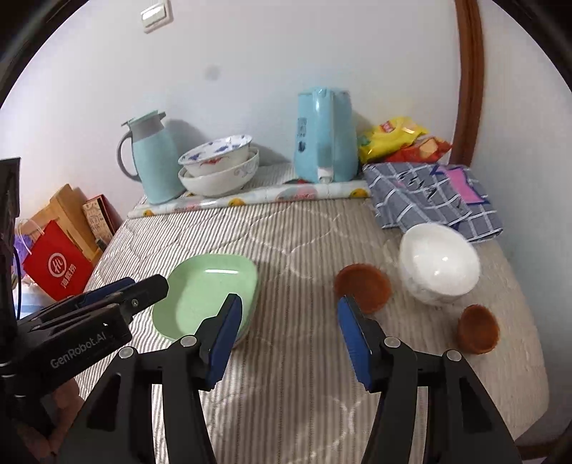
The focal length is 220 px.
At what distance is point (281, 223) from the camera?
0.39 m

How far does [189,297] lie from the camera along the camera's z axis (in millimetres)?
291

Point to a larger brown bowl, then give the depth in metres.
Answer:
(362, 287), 0.270 metres

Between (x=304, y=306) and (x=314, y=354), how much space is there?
0.07m

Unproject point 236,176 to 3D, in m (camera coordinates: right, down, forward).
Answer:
(-0.108, -0.134, 0.416)

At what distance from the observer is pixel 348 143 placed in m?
0.40

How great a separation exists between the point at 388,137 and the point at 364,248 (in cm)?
28.0

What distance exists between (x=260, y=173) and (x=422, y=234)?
0.41 m

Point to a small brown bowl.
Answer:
(477, 328)

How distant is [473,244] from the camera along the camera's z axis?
0.997ft

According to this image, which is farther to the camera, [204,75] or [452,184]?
[204,75]

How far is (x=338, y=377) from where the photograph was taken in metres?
0.21

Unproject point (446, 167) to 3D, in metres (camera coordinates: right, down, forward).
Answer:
(0.327, -0.161, 0.358)

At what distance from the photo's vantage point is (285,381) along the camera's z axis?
211mm

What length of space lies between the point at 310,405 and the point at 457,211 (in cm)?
39.1

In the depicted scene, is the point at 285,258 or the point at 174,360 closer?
the point at 174,360

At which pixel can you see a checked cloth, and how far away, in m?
(432, 196), 0.341 m

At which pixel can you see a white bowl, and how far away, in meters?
(437,262), 0.267 meters

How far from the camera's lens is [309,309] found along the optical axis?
10.74 inches

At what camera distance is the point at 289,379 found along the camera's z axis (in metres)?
0.21

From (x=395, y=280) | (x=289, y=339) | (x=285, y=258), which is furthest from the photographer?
(x=285, y=258)
